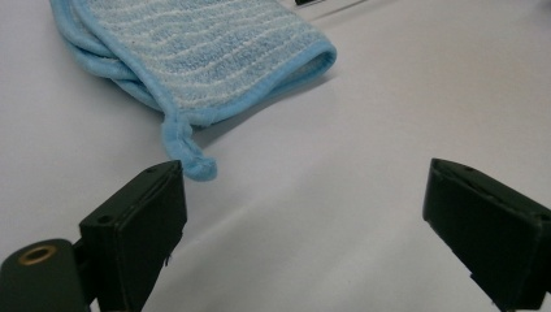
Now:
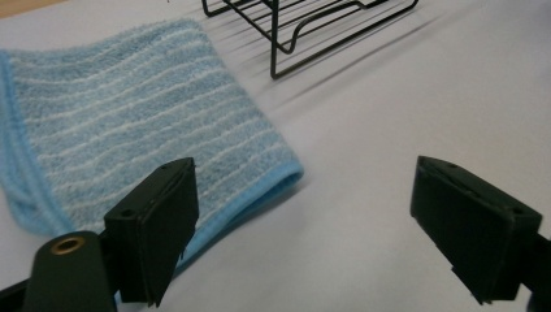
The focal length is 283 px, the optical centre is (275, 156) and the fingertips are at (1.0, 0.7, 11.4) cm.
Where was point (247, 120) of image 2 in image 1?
[284, 15]
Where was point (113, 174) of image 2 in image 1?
[169, 42]
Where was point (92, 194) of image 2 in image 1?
[153, 52]
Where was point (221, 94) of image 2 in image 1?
[258, 0]
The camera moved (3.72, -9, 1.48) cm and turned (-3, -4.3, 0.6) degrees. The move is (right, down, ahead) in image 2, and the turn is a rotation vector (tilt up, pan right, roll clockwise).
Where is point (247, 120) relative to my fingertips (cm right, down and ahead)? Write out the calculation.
Match in image 1: (284, 15)
Lens distortion: small
Without the rotation = (284, 15) rotated by (3, 4.3, -0.6) degrees = (304, -5)
Parallax in y = -5 − 120 = -125 px
Pixels from centre = -5 − 156 = -161 px
Depth = (focal length × move down − pixels from centre × move ahead) / parallax = (283 × (-9) − (-161) × 1.48) / (-125) = (-2547 − (-238.28)) / (-125) = -2308.72 / (-125) = 18.5 cm
Right of the camera = (x − centre x) × depth / focal length = (247 − 275) × 18.5 / 283 = -1.8 cm
Down from the camera = (y − centre y) × depth / focal length = (120 − 156) × 18.5 / 283 = -2.4 cm
Offset = (right, down, depth) − fingertips = (-1.8, -2.4, 18.5) − (1.0, 0.7, 11.4) = (-2.8, -3.1, 7.1) cm
Between the fingers? no
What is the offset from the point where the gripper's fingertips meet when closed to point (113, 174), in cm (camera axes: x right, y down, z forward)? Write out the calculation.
Match in image 1: (169, 42)
Lens distortion: small
Without the rotation = (169, 42) rotated by (3, 4.3, -0.6) degrees = (189, 29)
Parallax in y = 29 − 174 = -145 px
Pixels from centre = 29 − 156 = -127 px
Depth = (focal length × move down − pixels from centre × move ahead) / parallax = (283 × (-9) − (-127) × 1.48) / (-145) = (-2547 − (-187.96)) / (-145) = -2359.04 / (-145) = 16.3 cm
Right of the camera = (x − centre x) × depth / focal length = (113 − 275) × 16.3 / 283 = -9.3 cm
Down from the camera = (y − centre y) × depth / focal length = (174 − 156) × 16.3 / 283 = 1.0 cm
Offset = (right, down, depth) − fingertips = (-9.3, 1.0, 16.3) − (1.0, 0.7, 11.4) = (-10.3, 0.3, 4.9) cm
Between the fingers? no
